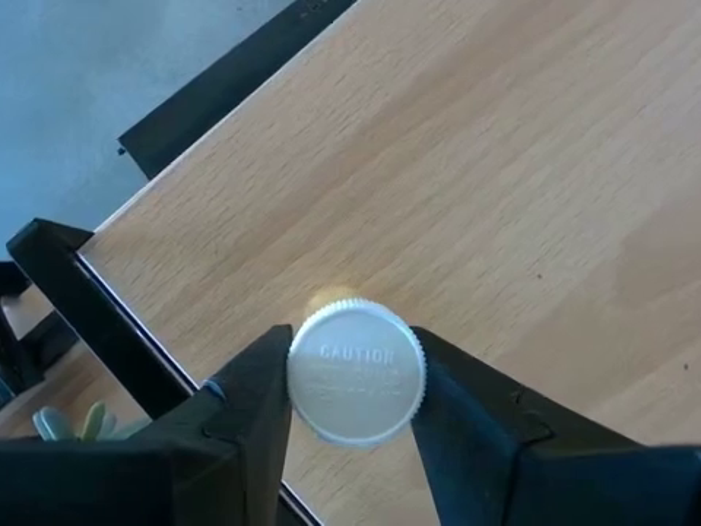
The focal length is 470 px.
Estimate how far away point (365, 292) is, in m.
0.149
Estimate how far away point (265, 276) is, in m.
0.149
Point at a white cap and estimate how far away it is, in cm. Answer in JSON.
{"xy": [357, 364], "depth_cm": 8.8}
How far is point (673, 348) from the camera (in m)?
0.149
